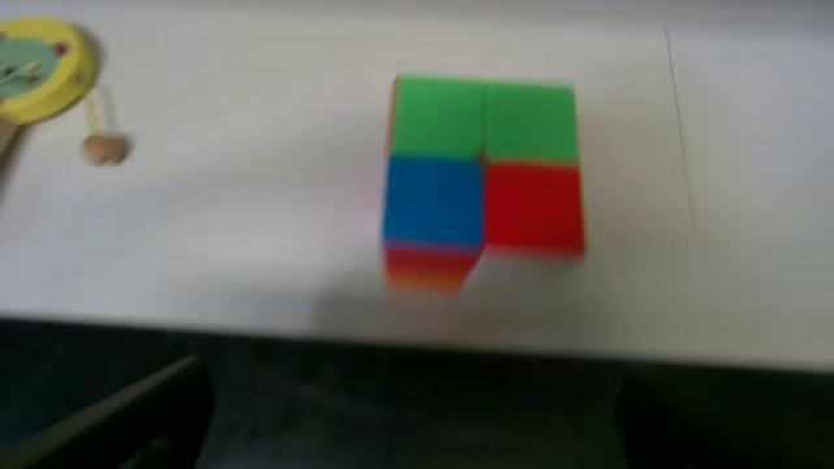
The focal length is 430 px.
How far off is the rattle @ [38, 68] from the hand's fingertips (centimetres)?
19.3
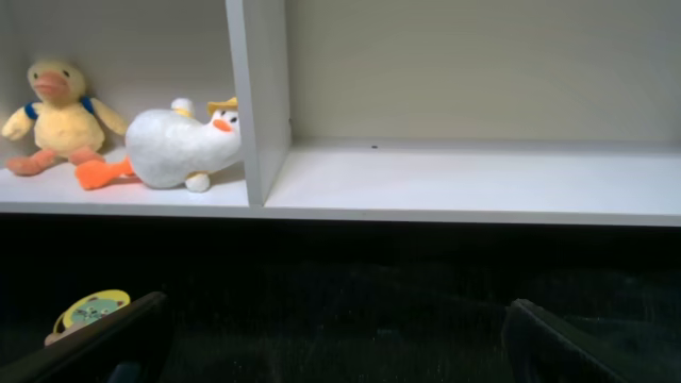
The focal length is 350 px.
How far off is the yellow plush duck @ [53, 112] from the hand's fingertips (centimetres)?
43.7
